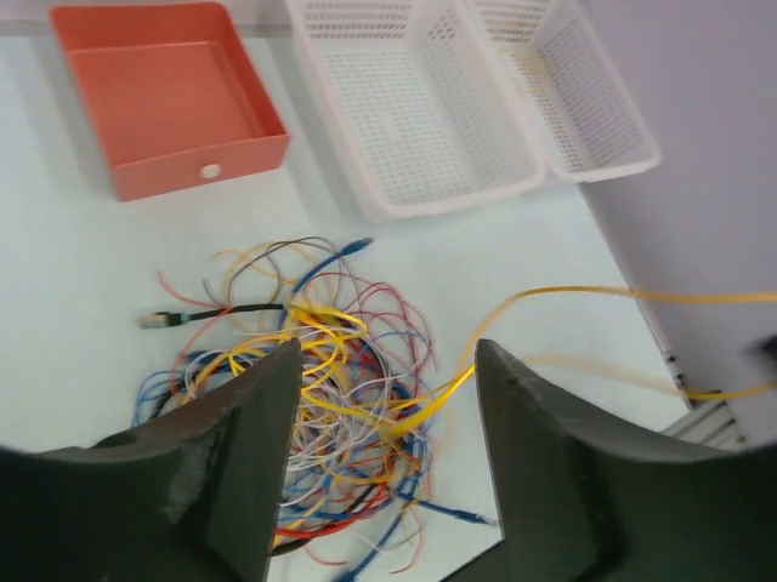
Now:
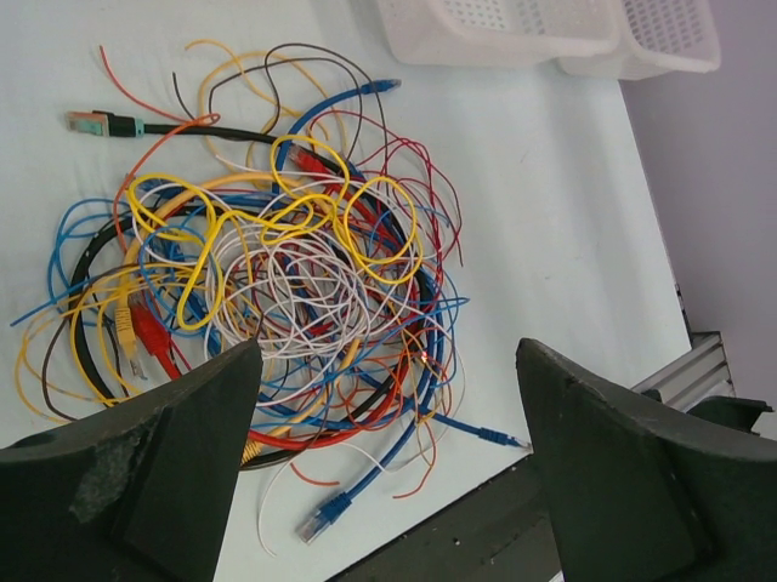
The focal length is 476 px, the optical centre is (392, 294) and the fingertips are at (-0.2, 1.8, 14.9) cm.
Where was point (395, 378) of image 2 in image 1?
[384, 473]
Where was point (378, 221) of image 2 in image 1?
[357, 354]
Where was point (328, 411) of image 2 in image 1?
[331, 505]
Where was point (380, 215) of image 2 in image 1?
[360, 348]
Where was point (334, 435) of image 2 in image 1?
[337, 524]
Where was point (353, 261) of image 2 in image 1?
[342, 387]
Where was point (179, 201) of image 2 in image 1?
[214, 364]
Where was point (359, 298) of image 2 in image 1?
[348, 416]
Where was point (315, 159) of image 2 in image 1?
[308, 314]
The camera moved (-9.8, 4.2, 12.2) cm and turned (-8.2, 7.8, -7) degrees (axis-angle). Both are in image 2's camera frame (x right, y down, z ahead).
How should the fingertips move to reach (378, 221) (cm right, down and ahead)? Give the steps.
In image 1: (357, 354)
Lens distortion: small
With the camera's turn undone = (357, 354) rotated by (8.2, -7.8, 7) degrees = (288, 277)
Shift in x = 288 - 378 = -90 px
Pixels from centre = 288 - 392 = -104 px
Depth = (focal length × move right - pixels from centre × move ahead) / shift = (476 × (-9.8) - (-104) × 12.2) / (-90) = (-4664.8 - (-1268.8)) / (-90) = -3396 / (-90) = 37.7 cm
Right of the camera = (x - centre x) × depth / focal length = (378 - 392) × 37.7 / 476 = -1.1 cm
Down from the camera = (y - centre y) × depth / focal length = (221 - 294) × 37.7 / 476 = -5.8 cm
Offset = (right, down, depth) - fingertips = (-1.1, -5.8, 37.7) - (-0.2, 1.8, 14.9) = (-0.9, -7.6, 22.8) cm
If I closed now, would that point be between the fingertips? no
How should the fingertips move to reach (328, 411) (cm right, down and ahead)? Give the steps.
In image 1: (331, 505)
Lens distortion: small
With the camera's turn undone = (331, 505) rotated by (8.2, -7.8, 7) degrees = (247, 420)
Shift in x = 247 - 328 = -81 px
Pixels from centre = 247 - 392 = -145 px
Depth = (focal length × move right - pixels from centre × move ahead) / shift = (476 × (-9.8) - (-145) × 12.2) / (-81) = (-4664.8 - (-1769)) / (-81) = -2895.8 / (-81) = 35.8 cm
Right of the camera = (x - centre x) × depth / focal length = (328 - 392) × 35.8 / 476 = -4.8 cm
Down from the camera = (y - centre y) × depth / focal length = (411 - 294) × 35.8 / 476 = 8.8 cm
Offset = (right, down, depth) - fingertips = (-4.8, 8.8, 35.8) - (-0.2, 1.8, 14.9) = (-4.6, 7.0, 20.9) cm
If I closed now, would that point be between the fingertips? no
